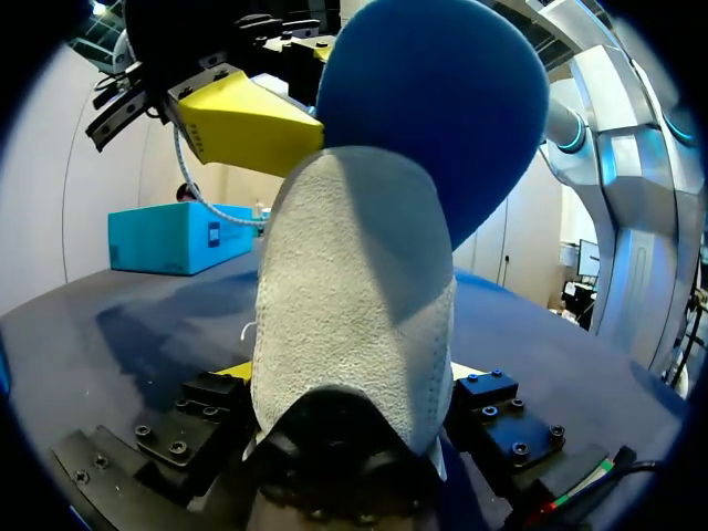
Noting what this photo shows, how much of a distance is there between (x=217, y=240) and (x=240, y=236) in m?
0.147

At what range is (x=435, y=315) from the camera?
2.44 inches

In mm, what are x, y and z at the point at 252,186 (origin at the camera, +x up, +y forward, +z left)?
(964, 2384, 1135)

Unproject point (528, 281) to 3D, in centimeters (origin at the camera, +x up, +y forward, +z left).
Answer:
(-12.1, 208.8, -198.0)

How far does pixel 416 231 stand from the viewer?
2.54 inches

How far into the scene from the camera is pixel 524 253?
204.5 centimetres

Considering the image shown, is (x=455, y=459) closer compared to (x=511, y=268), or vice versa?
(x=455, y=459)

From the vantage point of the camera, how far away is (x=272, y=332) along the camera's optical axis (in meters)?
0.057

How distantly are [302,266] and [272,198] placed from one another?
259.2cm

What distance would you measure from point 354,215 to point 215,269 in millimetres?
474

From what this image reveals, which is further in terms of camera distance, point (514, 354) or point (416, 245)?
point (514, 354)

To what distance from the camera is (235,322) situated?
224 mm

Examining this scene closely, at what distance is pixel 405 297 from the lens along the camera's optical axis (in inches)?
2.42

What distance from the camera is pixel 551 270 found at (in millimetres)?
2015

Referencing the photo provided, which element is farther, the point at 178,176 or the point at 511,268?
the point at 511,268

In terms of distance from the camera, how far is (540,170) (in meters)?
1.818

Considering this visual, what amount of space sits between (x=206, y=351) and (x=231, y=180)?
2846mm
